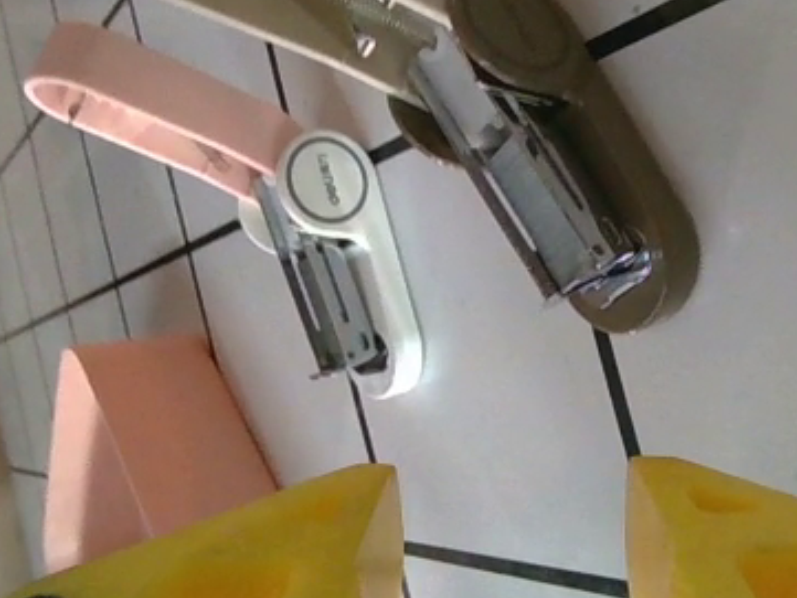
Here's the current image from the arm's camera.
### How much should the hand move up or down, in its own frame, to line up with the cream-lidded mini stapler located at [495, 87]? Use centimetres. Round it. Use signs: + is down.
-2

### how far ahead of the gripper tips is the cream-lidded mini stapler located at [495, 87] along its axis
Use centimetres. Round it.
7

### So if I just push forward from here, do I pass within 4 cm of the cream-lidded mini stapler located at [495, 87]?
yep

